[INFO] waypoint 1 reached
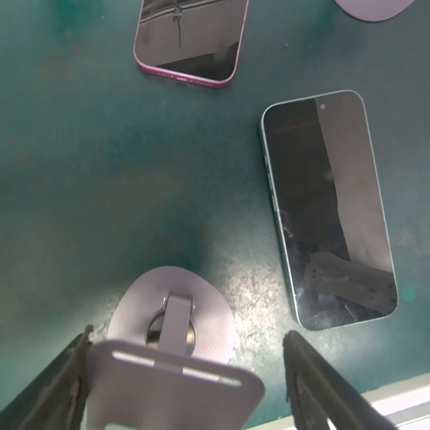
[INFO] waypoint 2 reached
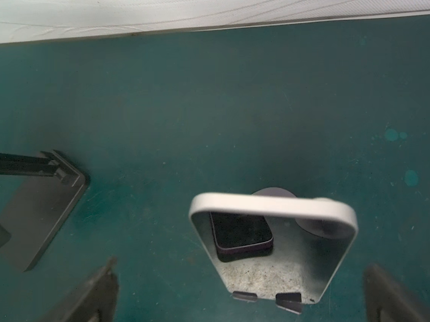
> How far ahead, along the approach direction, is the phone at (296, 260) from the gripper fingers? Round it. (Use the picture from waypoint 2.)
roughly 3 centimeters
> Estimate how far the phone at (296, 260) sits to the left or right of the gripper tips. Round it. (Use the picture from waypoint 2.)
right: 3 centimeters
